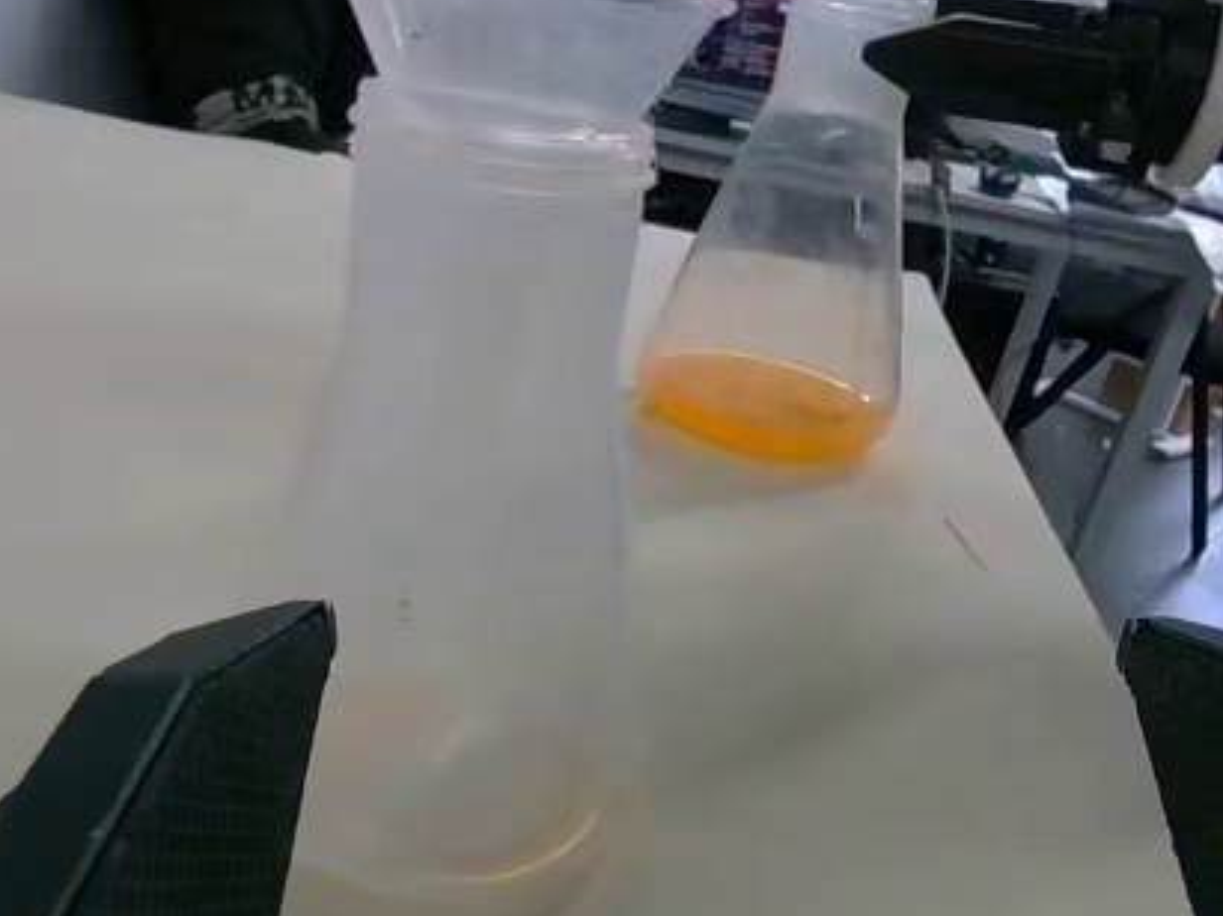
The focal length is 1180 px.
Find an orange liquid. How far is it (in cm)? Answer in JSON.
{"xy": [763, 408], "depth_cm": 43.4}
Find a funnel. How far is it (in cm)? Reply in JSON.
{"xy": [471, 19], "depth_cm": 15.2}
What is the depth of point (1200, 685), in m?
0.09
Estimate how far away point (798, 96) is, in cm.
38.0
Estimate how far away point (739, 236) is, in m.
0.41
